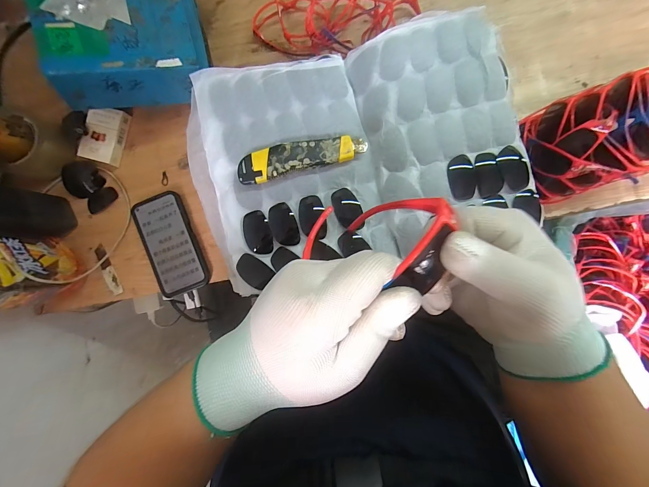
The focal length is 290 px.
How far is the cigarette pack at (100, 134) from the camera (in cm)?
46.8
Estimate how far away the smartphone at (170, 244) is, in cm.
46.5
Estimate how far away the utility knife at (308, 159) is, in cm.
35.2
